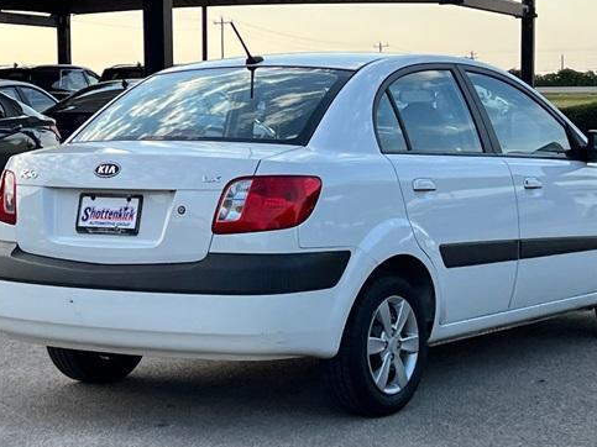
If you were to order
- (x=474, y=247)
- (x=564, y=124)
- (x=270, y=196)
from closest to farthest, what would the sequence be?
(x=270, y=196) → (x=474, y=247) → (x=564, y=124)

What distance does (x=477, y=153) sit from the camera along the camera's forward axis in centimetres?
654

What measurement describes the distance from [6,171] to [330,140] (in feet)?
5.04

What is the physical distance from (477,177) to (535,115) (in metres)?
1.05

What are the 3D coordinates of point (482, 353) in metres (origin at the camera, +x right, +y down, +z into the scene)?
(1.04, 0.74, 7.25)

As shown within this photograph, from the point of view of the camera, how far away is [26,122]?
48.4ft

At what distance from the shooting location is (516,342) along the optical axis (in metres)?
7.60

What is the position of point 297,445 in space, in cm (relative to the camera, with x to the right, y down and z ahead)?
(-1, 92, 530)

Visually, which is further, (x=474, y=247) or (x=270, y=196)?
(x=474, y=247)

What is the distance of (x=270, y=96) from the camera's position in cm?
609

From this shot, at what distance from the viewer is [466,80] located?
673cm

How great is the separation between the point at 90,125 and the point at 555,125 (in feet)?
8.69

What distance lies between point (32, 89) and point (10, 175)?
41.9 ft

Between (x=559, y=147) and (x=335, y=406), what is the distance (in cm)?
235

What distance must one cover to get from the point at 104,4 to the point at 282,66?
24.1 meters

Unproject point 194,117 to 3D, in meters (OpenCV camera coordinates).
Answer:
(-0.49, -0.50, 6.11)

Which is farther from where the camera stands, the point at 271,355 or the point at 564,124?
the point at 564,124

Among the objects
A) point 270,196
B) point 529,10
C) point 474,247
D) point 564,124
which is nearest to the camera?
point 270,196

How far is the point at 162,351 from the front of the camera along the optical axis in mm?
5379

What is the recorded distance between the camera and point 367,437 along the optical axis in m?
5.40

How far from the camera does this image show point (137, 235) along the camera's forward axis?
544 cm

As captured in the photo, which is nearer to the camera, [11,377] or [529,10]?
[11,377]

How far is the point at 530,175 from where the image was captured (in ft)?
22.2
